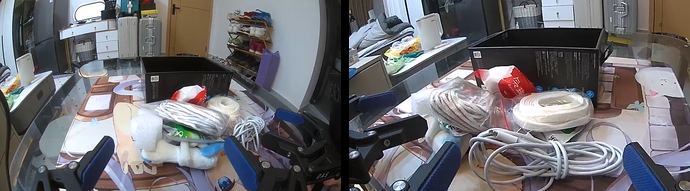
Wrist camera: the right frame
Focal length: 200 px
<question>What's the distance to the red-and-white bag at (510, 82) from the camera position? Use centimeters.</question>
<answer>I'd estimate 21.6 centimeters.</answer>
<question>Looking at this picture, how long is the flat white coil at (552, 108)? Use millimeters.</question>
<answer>Approximately 81 millimeters.</answer>
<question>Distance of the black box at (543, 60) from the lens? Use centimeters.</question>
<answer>That's 22.8 centimeters.</answer>
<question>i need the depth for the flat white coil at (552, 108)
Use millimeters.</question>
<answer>Roughly 186 millimeters from the viewpoint.</answer>
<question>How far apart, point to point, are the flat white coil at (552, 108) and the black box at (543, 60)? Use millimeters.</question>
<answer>~67 millimeters</answer>
